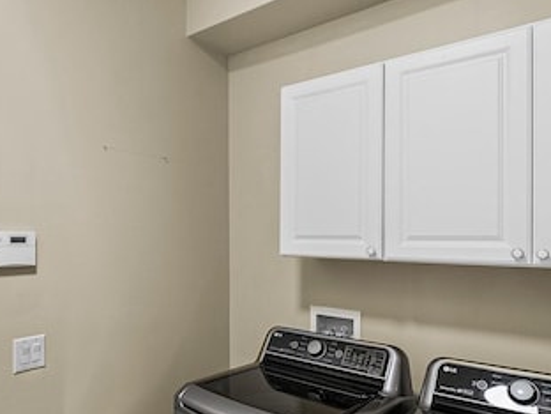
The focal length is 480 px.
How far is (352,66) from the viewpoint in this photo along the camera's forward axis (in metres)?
2.18

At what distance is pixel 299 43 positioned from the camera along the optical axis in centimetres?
235

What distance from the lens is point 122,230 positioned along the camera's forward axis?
1.94 metres

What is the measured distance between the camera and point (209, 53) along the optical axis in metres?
2.47

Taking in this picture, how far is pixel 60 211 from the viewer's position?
66.5 inches

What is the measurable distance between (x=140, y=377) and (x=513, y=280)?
148 cm

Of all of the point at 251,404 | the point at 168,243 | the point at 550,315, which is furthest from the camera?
the point at 168,243

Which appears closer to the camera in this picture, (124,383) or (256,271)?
(124,383)

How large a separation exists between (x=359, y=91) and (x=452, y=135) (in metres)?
0.36

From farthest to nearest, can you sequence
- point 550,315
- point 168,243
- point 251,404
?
point 168,243 → point 550,315 → point 251,404

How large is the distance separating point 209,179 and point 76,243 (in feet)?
2.72

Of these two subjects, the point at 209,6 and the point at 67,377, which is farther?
the point at 209,6

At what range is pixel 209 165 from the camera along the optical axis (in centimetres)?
241

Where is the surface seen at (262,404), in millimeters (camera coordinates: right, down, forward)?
(-51, 621, 1469)

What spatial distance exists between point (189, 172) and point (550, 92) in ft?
4.64

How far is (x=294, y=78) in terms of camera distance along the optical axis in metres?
2.35

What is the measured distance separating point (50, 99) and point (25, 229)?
0.48 metres

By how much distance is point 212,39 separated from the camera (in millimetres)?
2391

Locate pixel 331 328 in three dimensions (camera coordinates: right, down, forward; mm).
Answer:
(224, 540, 2140)

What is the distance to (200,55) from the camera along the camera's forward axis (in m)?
2.41

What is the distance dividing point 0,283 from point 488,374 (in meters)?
1.56

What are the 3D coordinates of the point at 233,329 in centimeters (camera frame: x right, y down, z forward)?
(-24, 65, 247)

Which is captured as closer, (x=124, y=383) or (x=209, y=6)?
(x=124, y=383)
